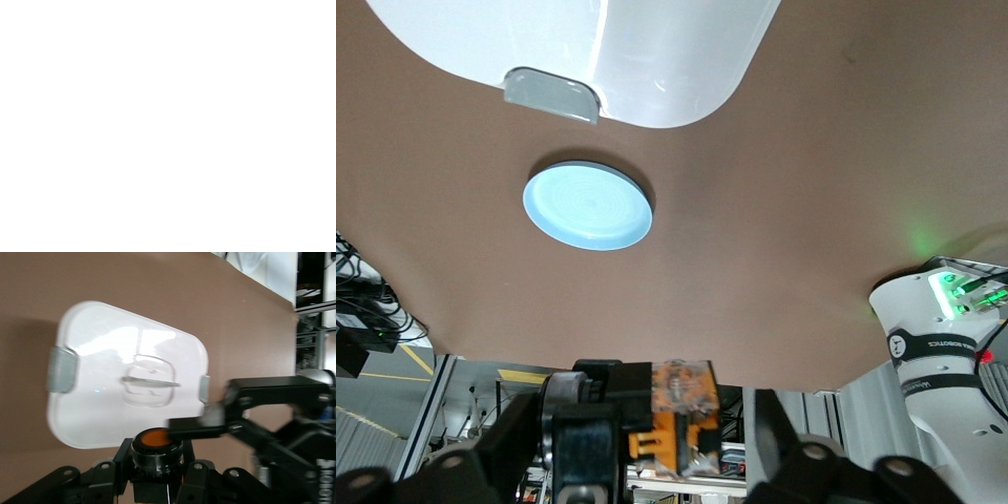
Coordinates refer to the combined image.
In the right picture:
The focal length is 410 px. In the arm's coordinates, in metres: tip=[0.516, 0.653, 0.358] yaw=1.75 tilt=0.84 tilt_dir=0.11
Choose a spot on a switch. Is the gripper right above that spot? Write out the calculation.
Switch: at (677, 419)
Spot straight below the gripper: (679, 95)
Error right in the image ≈ 0.012 m
Error up in the image ≈ 0.027 m, after correcting for the viewing angle (in raw pixels, the point is below the landing spot)
Image right, in the arm's axes = (cos(yaw), sin(yaw)) = (cos(1.75), sin(1.75)) = (-0.178, 0.984)
Image up, in the arm's axes = (-sin(yaw), cos(yaw)) = (-0.984, -0.178)
Move = error right × image right + error up × image up = 0.012 × (-0.178, 0.984) + 0.027 × (-0.984, -0.178) = (-0.029, 0.007) m
Goal = tip + move = (0.516, 0.653) + (-0.029, 0.007) = (0.487, 0.660) m
Distance to move = √((-0.029)² + 0.007²) = 0.030 m
Lined up (within 0.02 m)? 0.030 ≥ 0.02, so no
